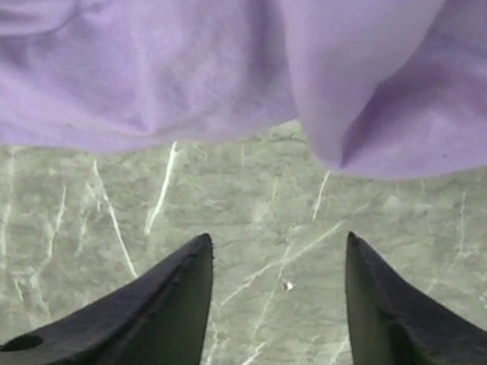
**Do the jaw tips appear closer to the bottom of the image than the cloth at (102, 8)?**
Yes.

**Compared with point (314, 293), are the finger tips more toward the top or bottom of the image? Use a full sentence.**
The finger tips are closer to the top edge than point (314, 293).

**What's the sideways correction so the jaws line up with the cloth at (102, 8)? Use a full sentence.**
Measured sideways from the fingers, the position of the cloth is 0.072 m to the left.

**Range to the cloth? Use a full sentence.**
The distance between the lens and the cloth is 0.208 m.

